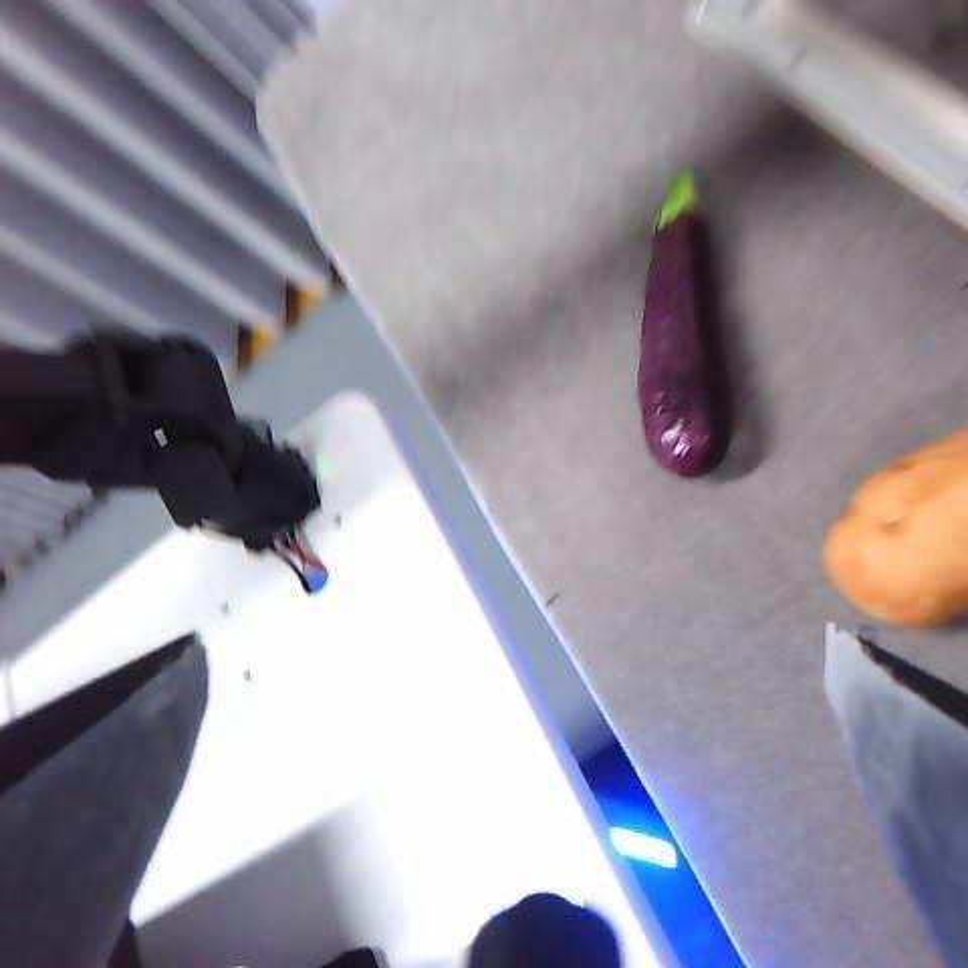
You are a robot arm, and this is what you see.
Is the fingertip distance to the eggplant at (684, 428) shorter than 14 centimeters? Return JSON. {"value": false}
